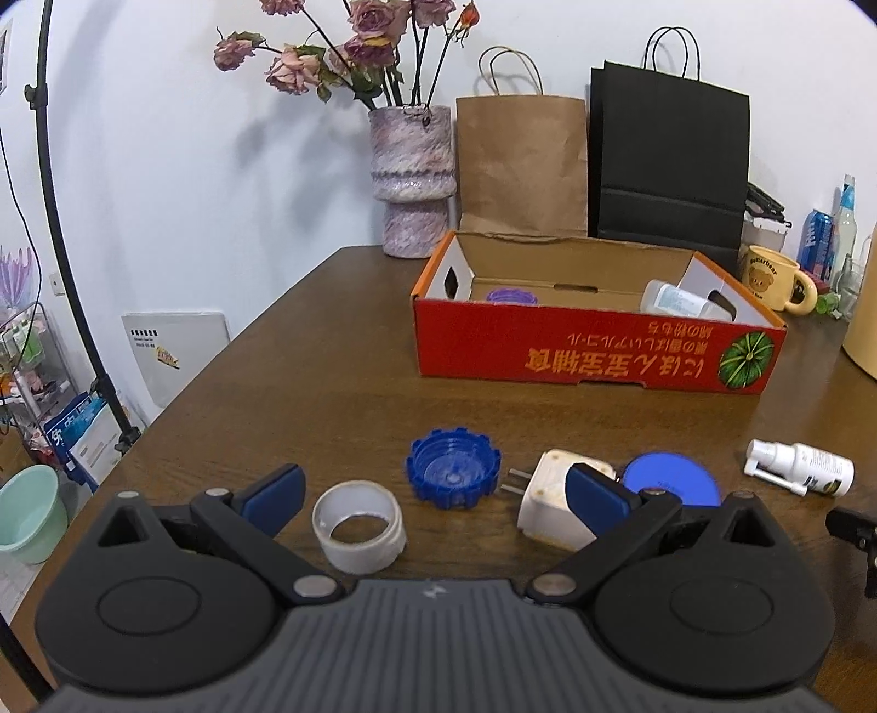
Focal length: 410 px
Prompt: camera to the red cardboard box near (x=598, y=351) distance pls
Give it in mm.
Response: About 303 millimeters from the camera.

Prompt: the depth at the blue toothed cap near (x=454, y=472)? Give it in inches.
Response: I'd estimate 9.4 inches.

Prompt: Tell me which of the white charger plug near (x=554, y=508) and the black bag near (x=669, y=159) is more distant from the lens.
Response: The black bag is further.

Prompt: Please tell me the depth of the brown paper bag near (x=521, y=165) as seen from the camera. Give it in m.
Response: It's about 0.573 meters away.

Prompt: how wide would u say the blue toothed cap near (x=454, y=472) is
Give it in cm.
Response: 5.4 centimeters

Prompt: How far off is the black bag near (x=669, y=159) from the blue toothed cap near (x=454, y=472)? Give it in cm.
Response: Straight line: 55.6 centimeters.

